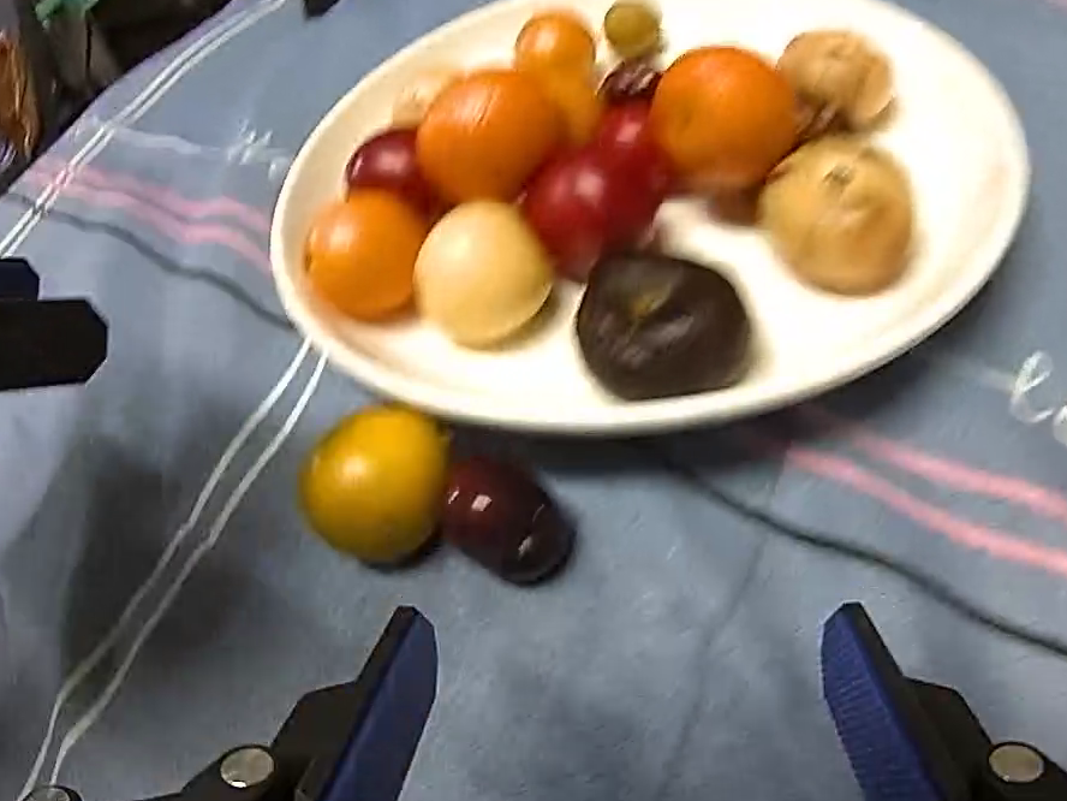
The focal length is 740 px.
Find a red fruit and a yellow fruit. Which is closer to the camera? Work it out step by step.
Red fruit: at (585, 201), depth ~ 19.9 cm
Yellow fruit: at (373, 473), depth ~ 16.8 cm
Compare the depths: 16.8 < 19.9
Closer: yellow fruit
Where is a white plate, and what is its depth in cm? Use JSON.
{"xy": [953, 130], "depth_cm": 22.2}
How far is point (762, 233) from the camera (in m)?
0.225
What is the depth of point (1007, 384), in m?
0.188
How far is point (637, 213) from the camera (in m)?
0.202
